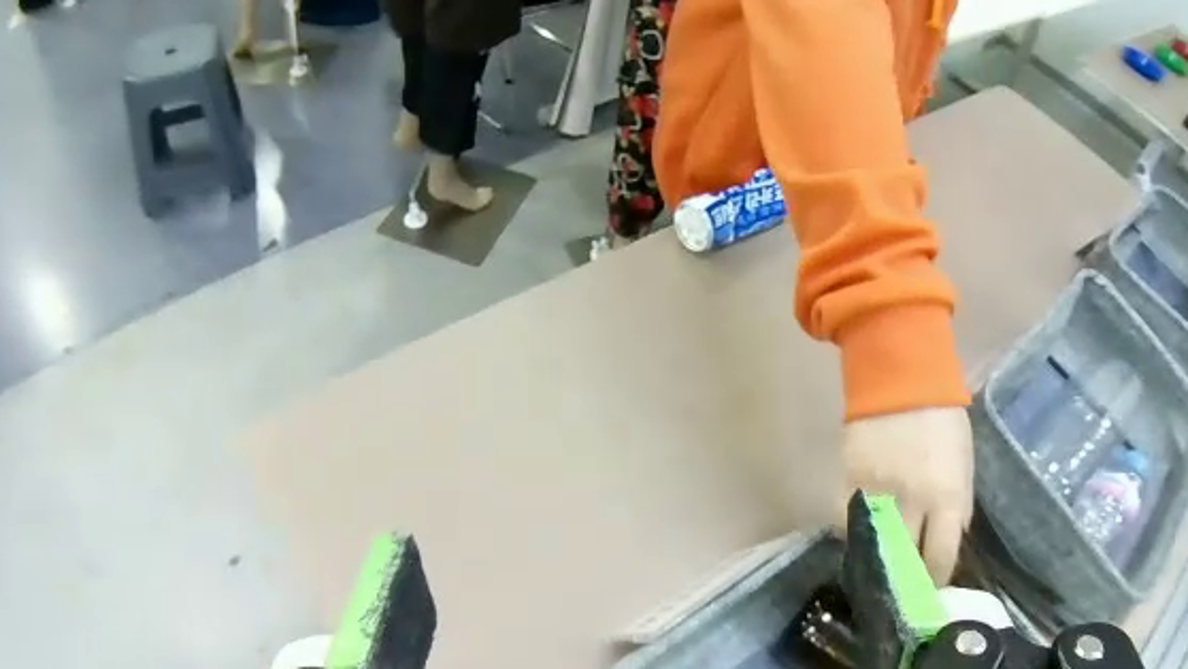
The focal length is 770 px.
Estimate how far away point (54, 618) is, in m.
1.14
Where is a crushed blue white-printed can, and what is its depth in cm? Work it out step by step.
Location: (712, 222)
Edges: (721, 192), (740, 239)
Apparent size = sqrt((740 - 721)**2 + (239 - 192)**2) = 51 px
Actual size ~ 5.0 cm
Distance from the camera = focal length * actual size / apparent size = 770 * 5.0 / 51 = 75.5 cm
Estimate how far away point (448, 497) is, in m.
0.54
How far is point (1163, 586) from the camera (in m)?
0.55
